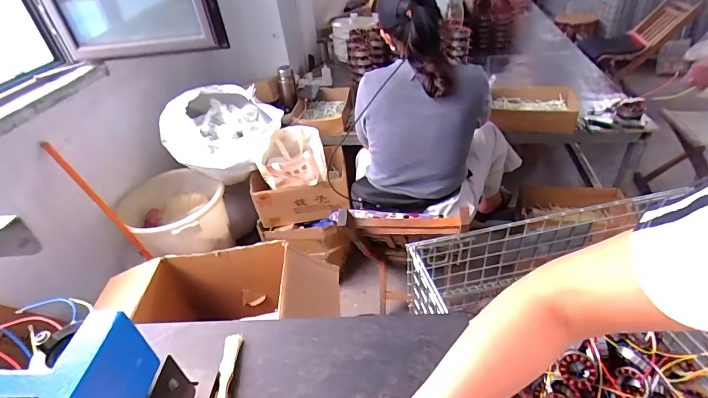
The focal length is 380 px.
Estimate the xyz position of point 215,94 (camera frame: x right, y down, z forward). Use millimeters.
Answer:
(-527, -396, 1454)

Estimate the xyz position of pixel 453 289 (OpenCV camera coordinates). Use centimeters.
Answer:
(28.3, 25.9, 108.8)

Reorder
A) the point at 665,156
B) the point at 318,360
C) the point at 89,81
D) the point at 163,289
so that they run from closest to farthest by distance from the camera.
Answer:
the point at 318,360, the point at 163,289, the point at 89,81, the point at 665,156

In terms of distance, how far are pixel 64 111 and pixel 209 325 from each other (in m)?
1.112

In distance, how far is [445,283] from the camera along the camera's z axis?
1.064 metres

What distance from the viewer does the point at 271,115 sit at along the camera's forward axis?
4.931 feet

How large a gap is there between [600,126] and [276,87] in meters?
1.285

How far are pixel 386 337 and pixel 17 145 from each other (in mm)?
1357

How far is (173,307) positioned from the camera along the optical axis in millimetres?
1204

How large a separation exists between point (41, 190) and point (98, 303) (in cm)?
48.8

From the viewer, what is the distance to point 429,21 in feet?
3.221

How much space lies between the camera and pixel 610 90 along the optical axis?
1.523 meters

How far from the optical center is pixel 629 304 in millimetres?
304

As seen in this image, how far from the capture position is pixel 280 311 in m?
0.975

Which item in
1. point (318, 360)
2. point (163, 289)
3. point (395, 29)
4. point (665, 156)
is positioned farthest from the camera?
point (665, 156)

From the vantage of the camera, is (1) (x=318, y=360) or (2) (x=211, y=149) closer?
(1) (x=318, y=360)

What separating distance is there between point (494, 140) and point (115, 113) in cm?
139.5

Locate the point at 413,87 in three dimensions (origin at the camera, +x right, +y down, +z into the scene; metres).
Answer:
(0.166, -0.309, 1.062)

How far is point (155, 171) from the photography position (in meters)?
1.558

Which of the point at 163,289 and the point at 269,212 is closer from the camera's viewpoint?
the point at 163,289

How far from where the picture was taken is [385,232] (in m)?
1.028

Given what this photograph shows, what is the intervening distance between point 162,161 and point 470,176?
1206 millimetres
